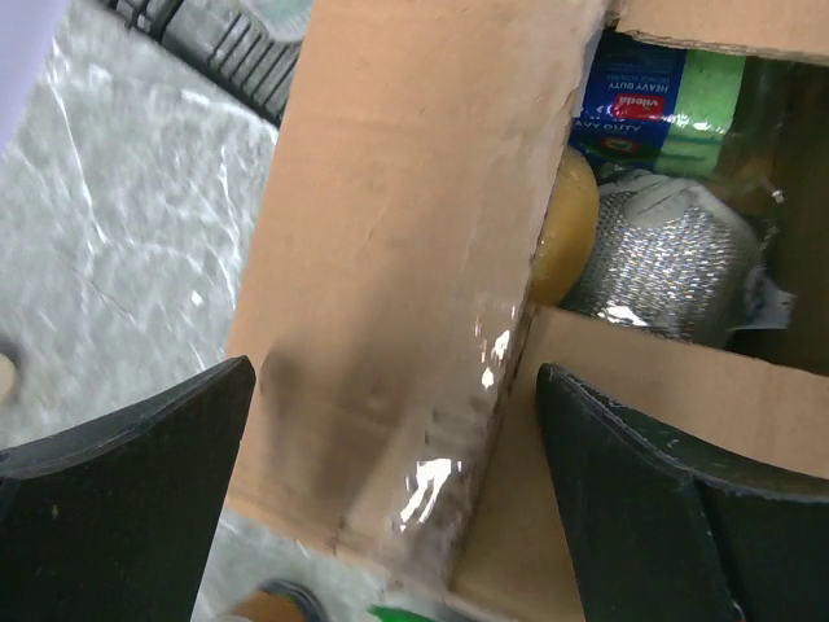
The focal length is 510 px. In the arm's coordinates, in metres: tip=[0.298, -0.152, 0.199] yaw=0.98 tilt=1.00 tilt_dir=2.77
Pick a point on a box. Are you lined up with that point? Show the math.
Box: at (424, 135)
Where the gripper would land if it went straight down: (392, 374)
Offset right in the picture ≈ 0.011 m
Offset up in the picture ≈ 0.069 m
Picture right, in the arm's axes = (cos(yaw), sin(yaw)) = (cos(0.98), sin(0.98)) = (0.557, 0.830)
Picture up, in the arm's axes = (-sin(yaw), cos(yaw)) = (-0.830, 0.557)
Move = offset right × picture right + offset up × picture up = 0.011 × (0.557, 0.830) + 0.069 × (-0.830, 0.557) = (-0.051, 0.048) m
New position = tip + move = (0.298, -0.152) + (-0.051, 0.048) = (0.247, -0.104) m
Length of the move = √((-0.051)² + 0.048²) = 0.070 m
Lined up (within 0.02 m)? 0.070 ≥ 0.02, so no
